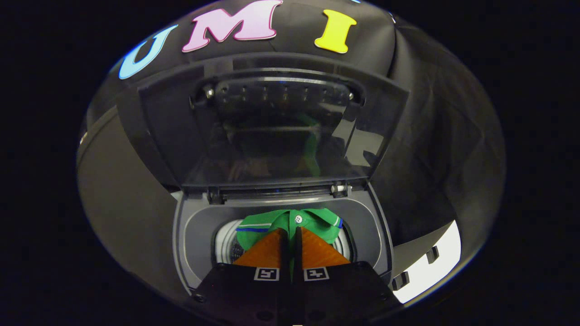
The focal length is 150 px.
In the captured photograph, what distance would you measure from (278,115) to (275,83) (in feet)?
0.145

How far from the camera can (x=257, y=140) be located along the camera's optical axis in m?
0.185

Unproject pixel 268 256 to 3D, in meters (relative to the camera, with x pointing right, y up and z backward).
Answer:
(-0.017, -0.069, -0.085)

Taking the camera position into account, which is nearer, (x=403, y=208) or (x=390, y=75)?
(x=390, y=75)

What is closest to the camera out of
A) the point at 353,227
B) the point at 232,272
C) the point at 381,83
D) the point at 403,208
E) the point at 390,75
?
the point at 232,272

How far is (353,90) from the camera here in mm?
145

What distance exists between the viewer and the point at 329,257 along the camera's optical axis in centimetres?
8.1

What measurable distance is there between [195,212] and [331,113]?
0.940ft

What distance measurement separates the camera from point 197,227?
0.672ft

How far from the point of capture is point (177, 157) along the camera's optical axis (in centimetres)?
18.1

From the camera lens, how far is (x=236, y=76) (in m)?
0.120

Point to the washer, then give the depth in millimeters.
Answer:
(190, 235), 182 millimeters

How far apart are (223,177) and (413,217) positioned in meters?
0.883

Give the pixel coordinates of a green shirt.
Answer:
(290, 221)

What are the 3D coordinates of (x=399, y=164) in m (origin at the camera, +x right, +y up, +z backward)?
(0.535, 0.026, -0.609)

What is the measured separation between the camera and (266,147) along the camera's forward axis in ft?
0.640

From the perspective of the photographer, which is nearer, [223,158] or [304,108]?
[304,108]

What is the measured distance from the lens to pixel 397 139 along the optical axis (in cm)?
57.9

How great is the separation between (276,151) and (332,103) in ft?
0.339
